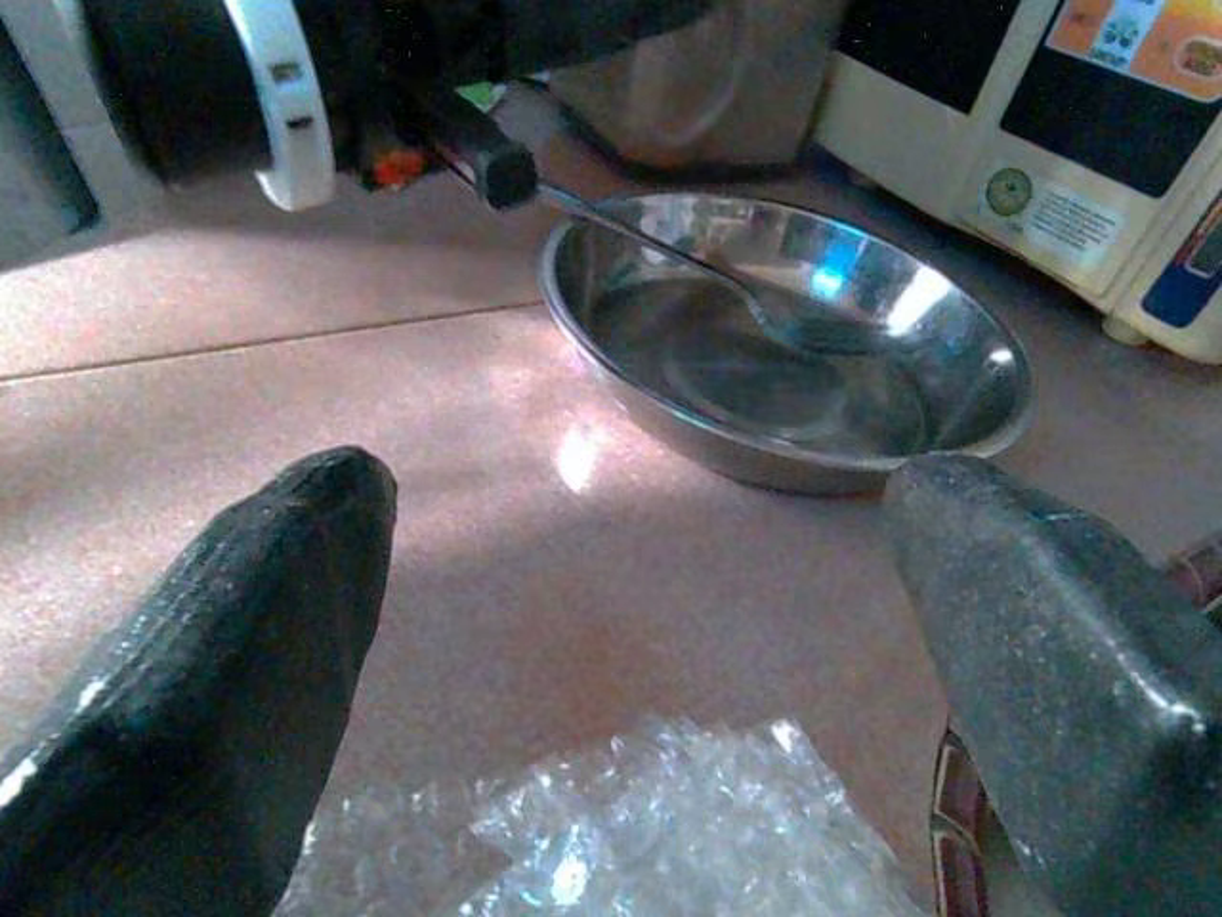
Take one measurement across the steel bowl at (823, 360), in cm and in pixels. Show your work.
True size ~ 15.2 cm
Opposite edges: (541, 271), (1025, 425)
Size in the image = sqrt((1025 - 541)**2 + (425 - 271)**2) = 508 px
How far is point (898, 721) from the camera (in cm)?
17.6
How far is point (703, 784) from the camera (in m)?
0.125
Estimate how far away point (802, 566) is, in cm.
21.0
